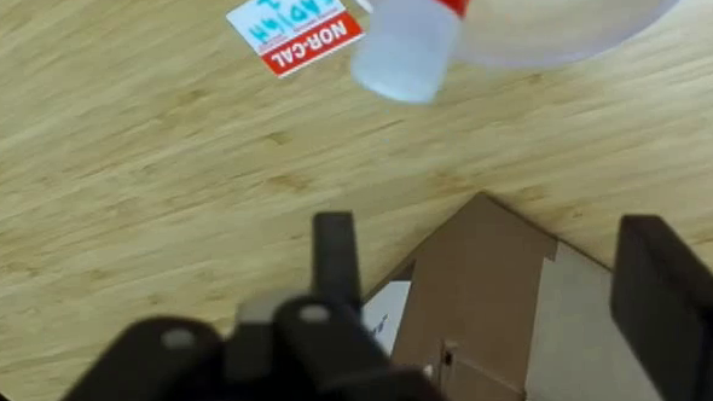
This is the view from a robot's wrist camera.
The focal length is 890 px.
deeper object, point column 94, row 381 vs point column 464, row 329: point column 464, row 329
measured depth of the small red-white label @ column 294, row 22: 15 inches
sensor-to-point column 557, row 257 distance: 16 inches
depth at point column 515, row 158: 16 inches
